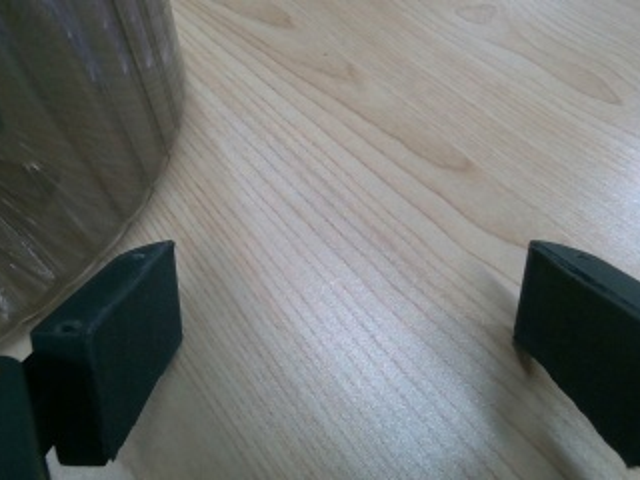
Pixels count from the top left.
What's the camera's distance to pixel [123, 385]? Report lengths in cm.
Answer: 6.7 centimetres.
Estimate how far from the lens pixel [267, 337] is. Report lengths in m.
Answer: 0.101 metres.
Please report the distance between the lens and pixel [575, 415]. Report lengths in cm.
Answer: 9.4 centimetres.
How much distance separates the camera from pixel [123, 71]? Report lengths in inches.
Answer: 3.6 inches.
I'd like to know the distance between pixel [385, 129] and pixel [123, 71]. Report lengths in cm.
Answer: 7.4 centimetres.
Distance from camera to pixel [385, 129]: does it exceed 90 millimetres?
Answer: Yes.
